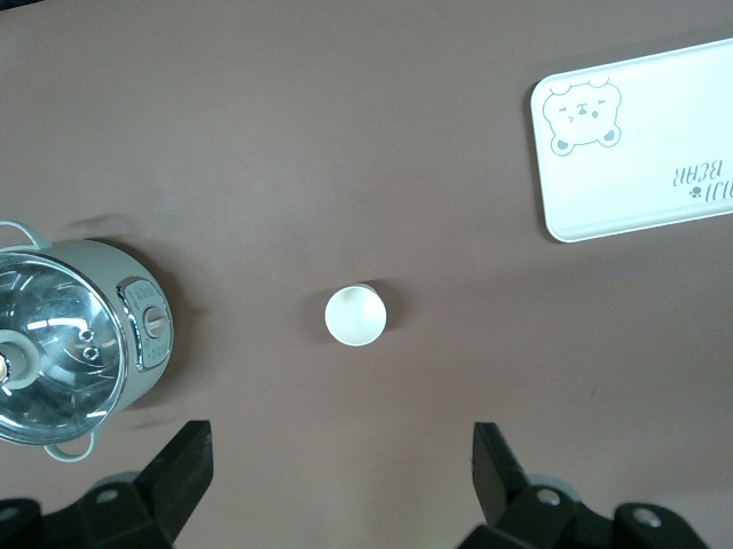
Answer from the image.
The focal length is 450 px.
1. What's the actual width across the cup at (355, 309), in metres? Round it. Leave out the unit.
0.08
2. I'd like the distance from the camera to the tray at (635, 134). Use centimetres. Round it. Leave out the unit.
59
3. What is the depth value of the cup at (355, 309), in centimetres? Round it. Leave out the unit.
58
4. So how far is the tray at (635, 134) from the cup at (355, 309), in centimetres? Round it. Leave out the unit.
44
